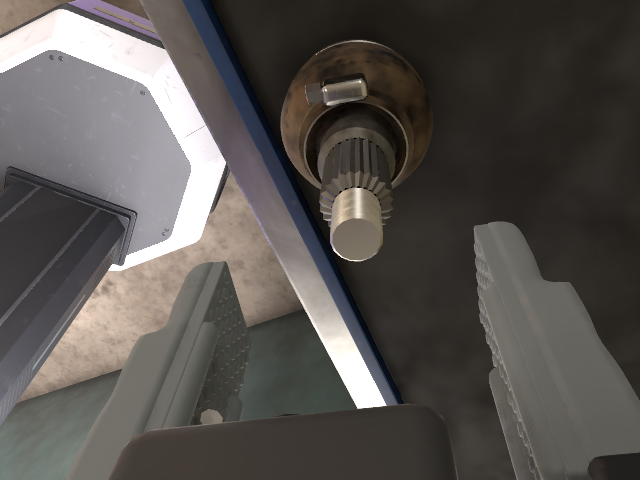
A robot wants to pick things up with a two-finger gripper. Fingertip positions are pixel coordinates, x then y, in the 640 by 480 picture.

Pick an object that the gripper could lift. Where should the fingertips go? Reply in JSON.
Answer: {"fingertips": [[297, 171], [418, 190]]}

